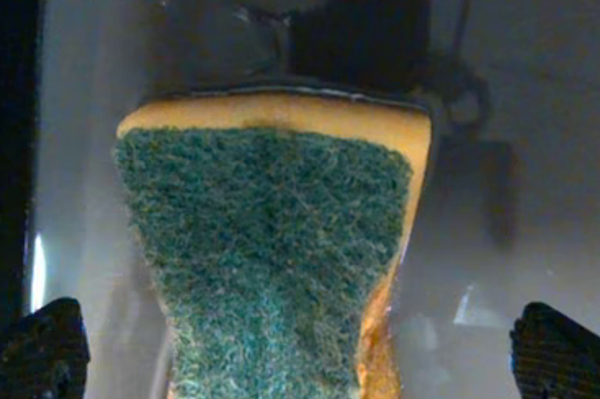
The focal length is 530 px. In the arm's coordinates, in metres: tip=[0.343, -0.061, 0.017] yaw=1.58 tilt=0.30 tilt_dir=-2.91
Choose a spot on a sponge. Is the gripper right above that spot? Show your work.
Sponge: pixel (272, 257)
Where the gripper would land: (294, 328)
Error right in the picture ~ -0.003 m
Error up in the picture ~ 0.015 m
Picture right, in the arm's axes = (cos(yaw), sin(yaw)) = (cos(1.58), sin(1.58)) = (-0.009, 1.000)
Picture up, in the arm's axes = (-sin(yaw), cos(yaw)) = (-1.000, -0.009)
Move = error right * picture right + error up * picture up = -0.003 * (-0.009, 1.000) + 0.015 * (-1.000, -0.009) = (-0.015, -0.003) m
Goal = tip + move = (0.343, -0.061) + (-0.015, -0.003) = (0.328, -0.064) m
Length of the move = sqrt((-0.015)**2 + (-0.003)**2) = 0.015 m
Lined up (within 0.02 m)? 0.015 < 0.02, so yes
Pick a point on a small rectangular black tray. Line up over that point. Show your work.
Small rectangular black tray: pixel (591, 43)
Where the gripper would land: (294, 328)
Error right in the picture ~ 0.057 m
Error up in the picture ~ 0.051 m
Picture right, in the arm's axes = (cos(yaw), sin(yaw)) = (cos(1.58), sin(1.58)) = (-0.009, 1.000)
Picture up, in the arm's axes = (-sin(yaw), cos(yaw)) = (-1.000, -0.009)
Move = error right * picture right + error up * picture up = 0.057 * (-0.009, 1.000) + 0.051 * (-1.000, -0.009) = (-0.052, 0.057) m
Goal = tip + move = (0.343, -0.061) + (-0.052, 0.057) = (0.291, -0.004) m
Length of the move = sqrt((-0.052)**2 + 0.057**2) = 0.077 m
Already lined up (within 0.02 m)? 0.077 >= 0.02, so no
